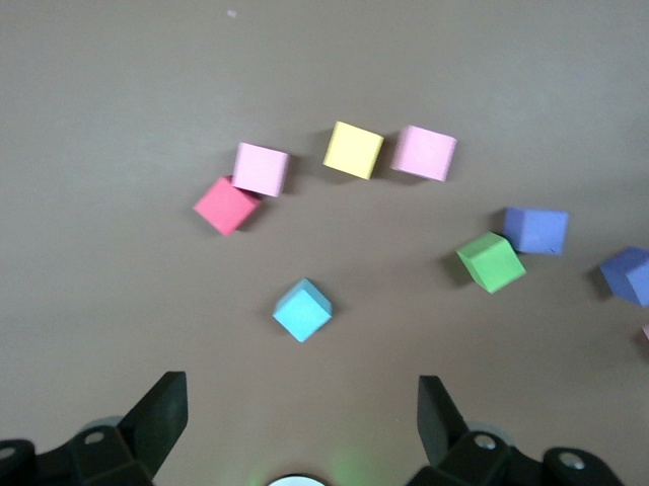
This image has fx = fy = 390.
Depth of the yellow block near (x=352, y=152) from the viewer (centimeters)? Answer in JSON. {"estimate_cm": 52.5}
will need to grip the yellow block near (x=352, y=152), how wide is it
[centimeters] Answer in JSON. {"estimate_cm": 6.5}
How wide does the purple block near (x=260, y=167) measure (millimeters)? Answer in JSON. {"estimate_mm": 68}
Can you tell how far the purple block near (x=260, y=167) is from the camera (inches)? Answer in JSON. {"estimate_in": 20.8}
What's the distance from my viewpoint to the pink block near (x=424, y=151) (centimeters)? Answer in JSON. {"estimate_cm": 53.0}
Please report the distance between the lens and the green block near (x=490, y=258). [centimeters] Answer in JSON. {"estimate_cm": 56.0}
